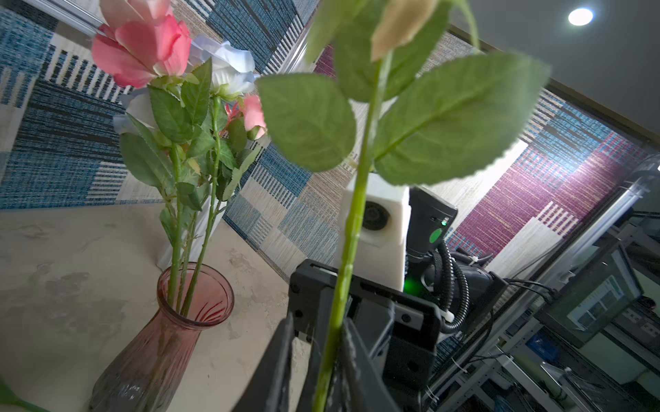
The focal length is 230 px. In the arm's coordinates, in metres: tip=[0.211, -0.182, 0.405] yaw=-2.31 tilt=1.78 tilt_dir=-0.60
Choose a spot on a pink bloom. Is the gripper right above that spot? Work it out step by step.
Pink bloom: at (251, 107)
Spot straight below the gripper: below the image
Error right in the image ≈ -0.144 m
Error up in the image ≈ 0.261 m
Image right, in the arm's axes = (cos(yaw), sin(yaw)) = (cos(-2.31), sin(-2.31)) = (-0.674, -0.739)
Image up, in the arm's axes = (-sin(yaw), cos(yaw)) = (0.739, -0.674)
Move = error right · image right + error up · image up = -0.144 · (-0.674, -0.739) + 0.261 · (0.739, -0.674) = (0.290, -0.069) m
Goal = tip + move = (0.211, -0.182) + (0.290, -0.069) = (0.501, -0.251) m
Distance to move = √(0.290² + (-0.069)²) = 0.298 m
Lined up (within 0.02 m)? 0.298 ≥ 0.02, so no
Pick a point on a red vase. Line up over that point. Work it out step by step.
Red vase: at (136, 385)
Spot straight below the gripper: below the image
Error right in the image ≈ -0.080 m
Error up in the image ≈ 0.160 m
Image right, in the arm's axes = (cos(yaw), sin(yaw)) = (cos(-2.31), sin(-2.31)) = (-0.674, -0.739)
Image up, in the arm's axes = (-sin(yaw), cos(yaw)) = (0.739, -0.674)
Move = error right · image right + error up · image up = -0.080 · (-0.674, -0.739) + 0.160 · (0.739, -0.674) = (0.172, -0.049) m
Goal = tip + move = (0.211, -0.182) + (0.172, -0.049) = (0.383, -0.231) m
Distance to move = √(0.172² + (-0.049)²) = 0.179 m
Already lined up (within 0.02 m)? 0.179 ≥ 0.02, so no
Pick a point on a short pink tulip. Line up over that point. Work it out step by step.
Short pink tulip: at (143, 49)
Spot straight below the gripper: below the image
Error right in the image ≈ -0.195 m
Error up in the image ≈ 0.124 m
Image right, in the arm's axes = (cos(yaw), sin(yaw)) = (cos(-2.31), sin(-2.31)) = (-0.674, -0.739)
Image up, in the arm's axes = (-sin(yaw), cos(yaw)) = (0.739, -0.674)
Move = error right · image right + error up · image up = -0.195 · (-0.674, -0.739) + 0.124 · (0.739, -0.674) = (0.223, 0.061) m
Goal = tip + move = (0.211, -0.182) + (0.223, 0.061) = (0.434, -0.121) m
Distance to move = √(0.223² + 0.061²) = 0.231 m
Already lined up (within 0.02 m)? 0.231 ≥ 0.02, so no
